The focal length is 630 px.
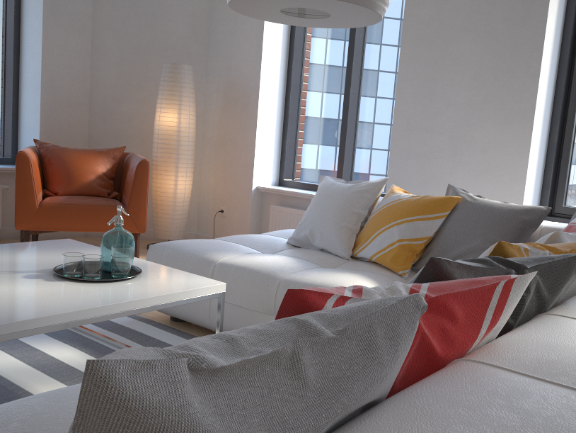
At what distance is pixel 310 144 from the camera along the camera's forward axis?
553 cm

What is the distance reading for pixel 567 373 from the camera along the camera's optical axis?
2.95ft

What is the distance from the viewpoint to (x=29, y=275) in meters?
2.37

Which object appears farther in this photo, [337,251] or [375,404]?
[337,251]

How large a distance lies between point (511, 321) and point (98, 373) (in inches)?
39.3

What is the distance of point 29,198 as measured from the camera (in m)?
4.32

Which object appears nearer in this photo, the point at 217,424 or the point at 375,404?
the point at 217,424

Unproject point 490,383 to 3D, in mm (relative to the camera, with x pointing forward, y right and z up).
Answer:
(833, 273, -224)

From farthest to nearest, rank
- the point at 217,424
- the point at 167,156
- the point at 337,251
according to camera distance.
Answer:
1. the point at 167,156
2. the point at 337,251
3. the point at 217,424

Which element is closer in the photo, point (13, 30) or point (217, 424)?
point (217, 424)

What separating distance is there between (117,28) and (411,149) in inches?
112

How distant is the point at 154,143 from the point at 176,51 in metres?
0.93

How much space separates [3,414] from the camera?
1.29m

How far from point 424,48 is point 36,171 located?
9.18 feet

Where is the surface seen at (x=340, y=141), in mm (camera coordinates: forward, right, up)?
(5179, 431, 619)

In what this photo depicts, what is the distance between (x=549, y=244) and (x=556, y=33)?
9.11ft

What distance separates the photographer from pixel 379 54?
5.05 metres

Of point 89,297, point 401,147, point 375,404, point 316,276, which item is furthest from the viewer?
point 401,147

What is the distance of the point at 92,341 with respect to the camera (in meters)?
2.96

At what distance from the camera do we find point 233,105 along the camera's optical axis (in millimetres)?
5455

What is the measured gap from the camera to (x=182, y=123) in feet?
17.0

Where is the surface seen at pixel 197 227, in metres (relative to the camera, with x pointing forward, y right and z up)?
(5.81, -0.83, -0.10)

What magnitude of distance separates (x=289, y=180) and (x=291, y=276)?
111 inches
